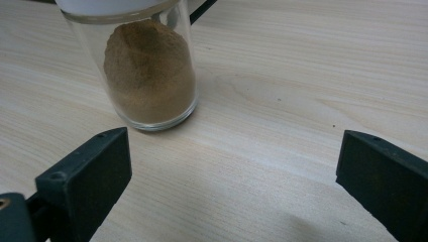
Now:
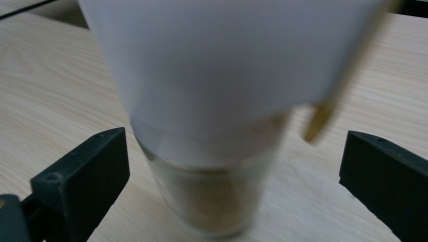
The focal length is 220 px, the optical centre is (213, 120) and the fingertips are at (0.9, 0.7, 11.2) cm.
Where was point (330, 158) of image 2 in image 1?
[266, 77]
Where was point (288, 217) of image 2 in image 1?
[224, 117]
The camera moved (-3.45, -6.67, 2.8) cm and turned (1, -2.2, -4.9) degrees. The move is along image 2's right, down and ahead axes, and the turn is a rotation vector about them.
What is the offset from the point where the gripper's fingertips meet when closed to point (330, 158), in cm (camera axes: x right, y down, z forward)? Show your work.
Same point in image 1: (266, 77)
Lens distortion: small
Without the rotation = (266, 77) rotated by (-1, 2.2, 4.9) degrees = (278, 86)
Shift in y = 86 - 158 = -72 px
Pixels from centre = 86 - 120 = -34 px
Depth = (focal length * move down - pixels from centre * move ahead) / shift = (220 * (-6.67) - (-34) * 2.8) / (-72) = (-1467.4 - (-95.2)) / (-72) = -1372.2 / (-72) = 19.1 cm
Right of the camera = (x - centre x) * depth / focal length = (330 - 213) * 19.1 / 220 = 10.2 cm
Down from the camera = (y - centre y) * depth / focal length = (158 - 120) * 19.1 / 220 = 3.3 cm
From the fingertips = (right, down, depth) - fingertips = (10.2, 3.3, 19.1) - (0.9, 0.7, 11.2) = (9.3, 2.6, 7.9) cm
Would the fingertips close on that exact spot? no
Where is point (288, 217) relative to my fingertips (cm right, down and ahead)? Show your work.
Same point in image 1: (224, 117)
Lens distortion: small
Without the rotation = (224, 117) rotated by (-1, 2.2, 4.9) degrees = (233, 122)
Shift in y = 122 - 217 = -95 px
Pixels from centre = 122 - 120 = 2 px
Depth = (focal length * move down - pixels from centre * move ahead) / shift = (220 * (-6.67) - 2 * 2.8) / (-95) = (-1467.4 - 5.6) / (-95) = -1473 / (-95) = 15.5 cm
Right of the camera = (x - centre x) * depth / focal length = (288 - 213) * 15.5 / 220 = 5.3 cm
Down from the camera = (y - centre y) * depth / focal length = (217 - 120) * 15.5 / 220 = 6.8 cm
From the fingertips = (right, down, depth) - fingertips = (5.3, 6.8, 15.5) - (0.9, 0.7, 11.2) = (4.4, 6.1, 4.3) cm
Would the fingertips close on that exact spot? no
